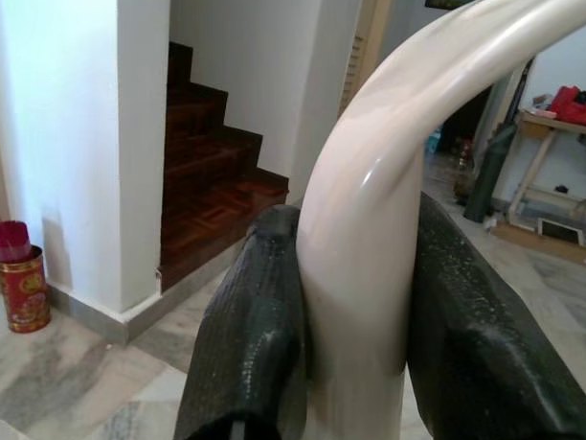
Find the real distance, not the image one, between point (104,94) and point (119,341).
About 668 millimetres.
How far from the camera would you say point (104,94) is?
About 855 millimetres.
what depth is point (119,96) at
About 838 millimetres.
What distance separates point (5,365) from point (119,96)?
About 738 millimetres.
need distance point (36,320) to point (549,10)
About 1302 millimetres.
